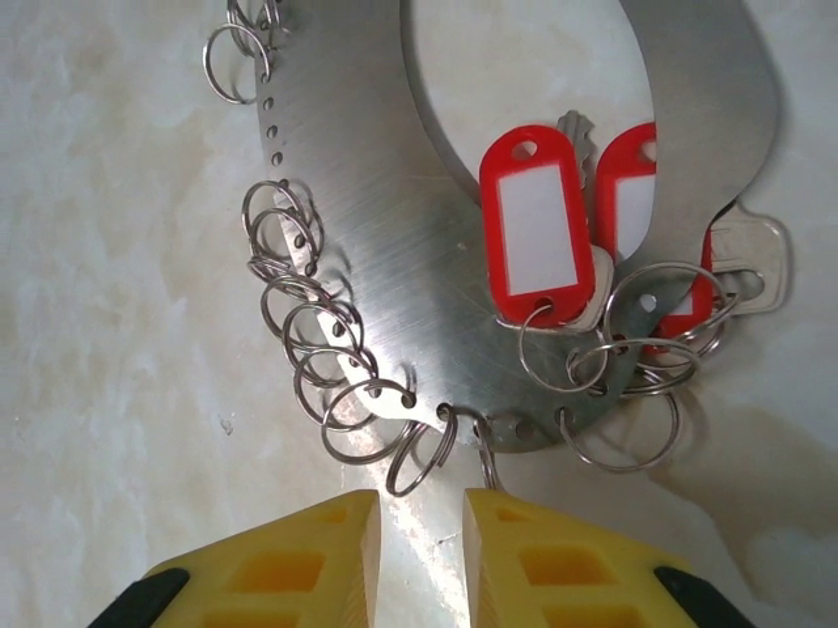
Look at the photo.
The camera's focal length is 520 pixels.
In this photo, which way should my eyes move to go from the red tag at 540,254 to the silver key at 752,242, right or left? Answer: right
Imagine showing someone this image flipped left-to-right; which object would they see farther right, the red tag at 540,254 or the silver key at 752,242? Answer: the red tag
